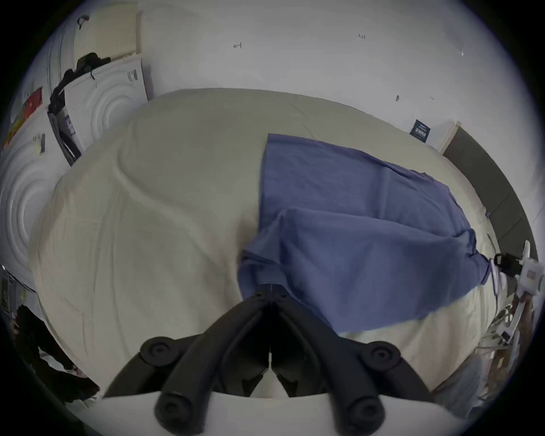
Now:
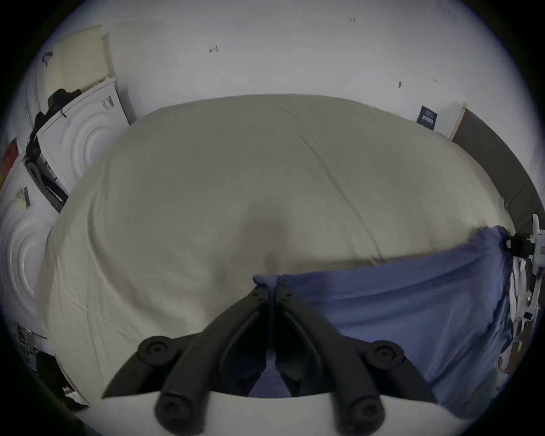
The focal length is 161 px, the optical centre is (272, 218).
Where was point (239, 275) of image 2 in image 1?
[254, 186]
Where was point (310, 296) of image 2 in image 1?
[301, 203]
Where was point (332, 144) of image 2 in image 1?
[325, 131]
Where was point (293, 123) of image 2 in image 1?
[297, 114]
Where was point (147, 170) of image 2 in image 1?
[178, 128]
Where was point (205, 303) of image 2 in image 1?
[227, 200]
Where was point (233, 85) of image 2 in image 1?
[249, 79]
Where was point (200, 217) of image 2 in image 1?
[227, 156]
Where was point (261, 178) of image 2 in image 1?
[272, 140]
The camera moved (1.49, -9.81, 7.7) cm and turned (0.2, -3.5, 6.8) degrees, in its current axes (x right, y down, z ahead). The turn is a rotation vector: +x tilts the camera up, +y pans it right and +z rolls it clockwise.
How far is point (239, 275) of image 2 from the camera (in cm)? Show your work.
Match in image 1: (254, 186)
Lens distortion: small
Without the rotation = (254, 186) rotated by (-0.2, 3.5, -6.8) degrees = (260, 189)
Shift in y = 189 - 275 = -86 px
Pixels from centre = 189 - 218 = -29 px
Depth = (focal length · move down - pixels from centre · move ahead) / shift = (161 · (-9.81) - (-29) · 7.7) / (-86) = (-1579.41 - (-223.3)) / (-86) = -1356.11 / (-86) = 15.8 cm
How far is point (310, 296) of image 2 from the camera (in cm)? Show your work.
Match in image 1: (301, 203)
Lens distortion: too large to triangulate
Depth ≈ 13.7 cm
